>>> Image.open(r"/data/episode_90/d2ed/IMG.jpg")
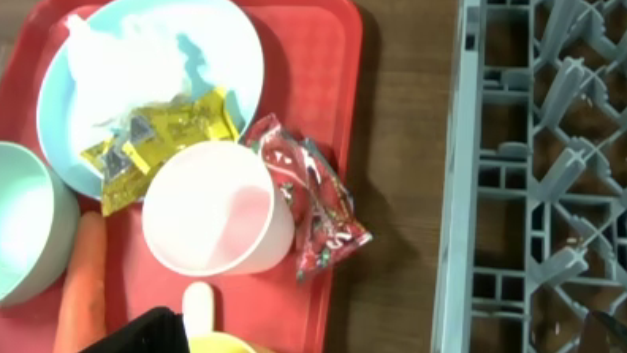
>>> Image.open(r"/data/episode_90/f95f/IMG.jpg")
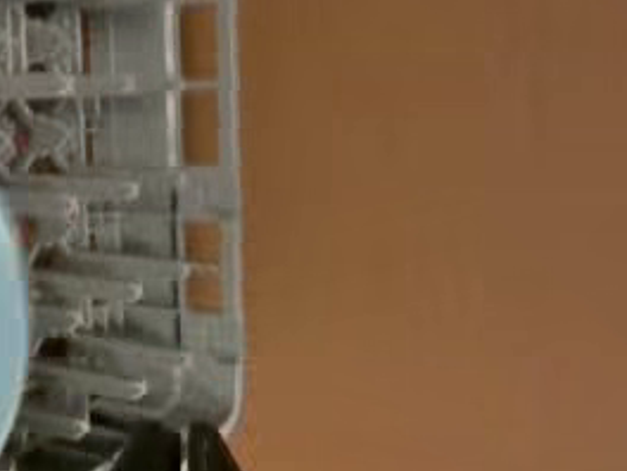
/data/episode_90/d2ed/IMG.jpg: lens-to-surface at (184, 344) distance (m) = 0.10
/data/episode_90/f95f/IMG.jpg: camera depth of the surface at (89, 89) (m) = 0.42
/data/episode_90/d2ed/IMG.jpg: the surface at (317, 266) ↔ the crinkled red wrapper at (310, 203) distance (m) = 0.04
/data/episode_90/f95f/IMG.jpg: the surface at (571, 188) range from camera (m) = 0.49
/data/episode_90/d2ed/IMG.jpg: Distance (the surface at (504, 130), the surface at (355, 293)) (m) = 0.15
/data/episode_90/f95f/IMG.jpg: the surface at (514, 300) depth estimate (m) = 0.51
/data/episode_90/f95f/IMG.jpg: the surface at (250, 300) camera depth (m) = 0.55
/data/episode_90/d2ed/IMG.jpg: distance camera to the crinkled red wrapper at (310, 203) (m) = 0.33
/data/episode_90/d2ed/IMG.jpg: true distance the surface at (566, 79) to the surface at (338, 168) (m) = 0.16
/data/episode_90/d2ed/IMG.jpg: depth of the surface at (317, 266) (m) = 0.32
